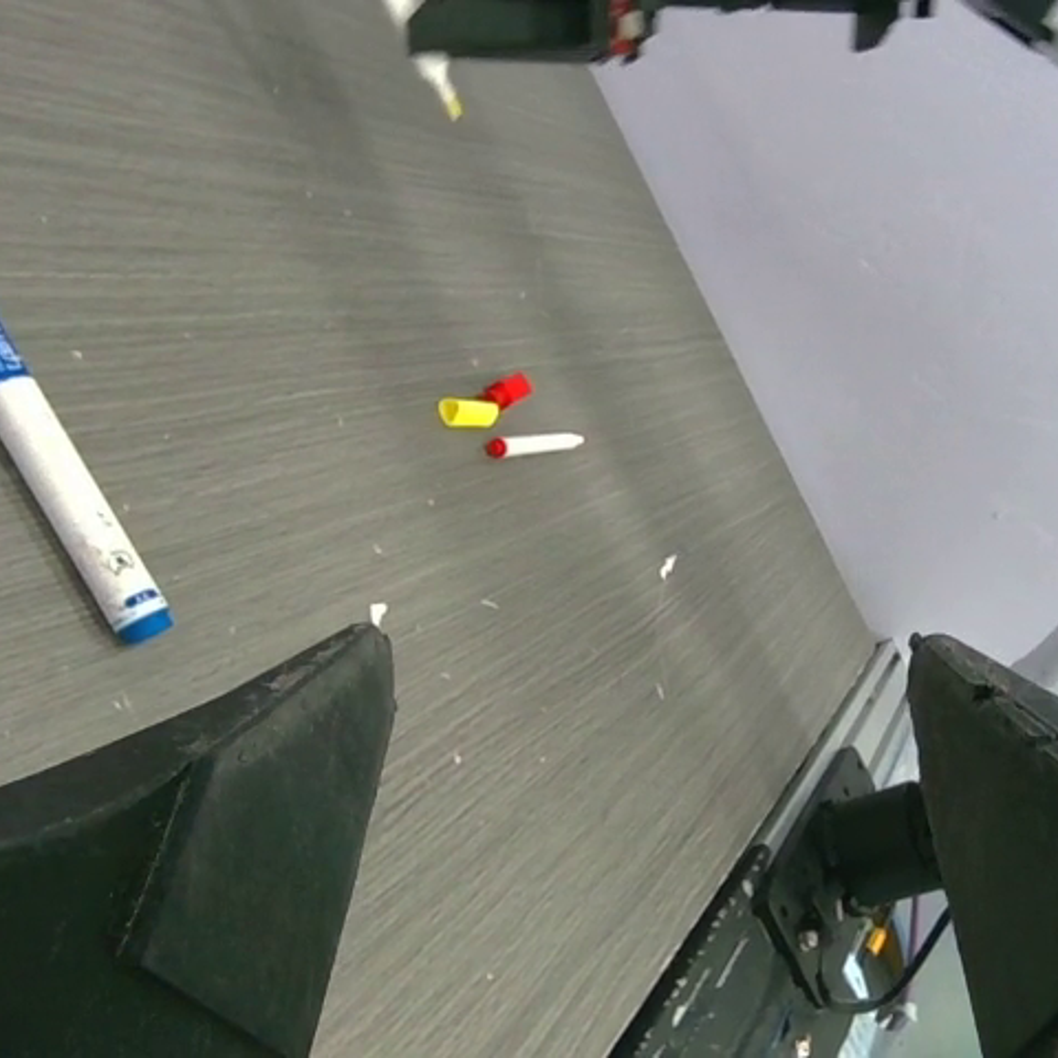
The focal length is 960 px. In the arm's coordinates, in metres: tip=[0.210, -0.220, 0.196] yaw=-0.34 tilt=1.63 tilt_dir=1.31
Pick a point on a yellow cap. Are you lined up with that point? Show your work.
Yellow cap: at (466, 413)
Going straight down, the gripper lands at: (60, 942)
Error right in the image ≈ 0.067 m
Error up in the image ≈ 0.266 m
Image right, in the arm's axes = (cos(yaw), sin(yaw)) = (cos(-0.34), sin(-0.34)) = (0.943, -0.333)
Image up, in the arm's axes = (-sin(yaw), cos(yaw)) = (0.333, 0.943)
Move = error right × image right + error up × image up = 0.067 × (0.943, -0.333) + 0.266 × (0.333, 0.943) = (0.152, 0.229) m
New position = tip + move = (0.210, -0.220) + (0.152, 0.229) = (0.362, 0.009) m
Length of the move = √(0.152² + 0.229²) = 0.275 m
Lined up (within 0.02 m)? 0.275 ≥ 0.02, so no
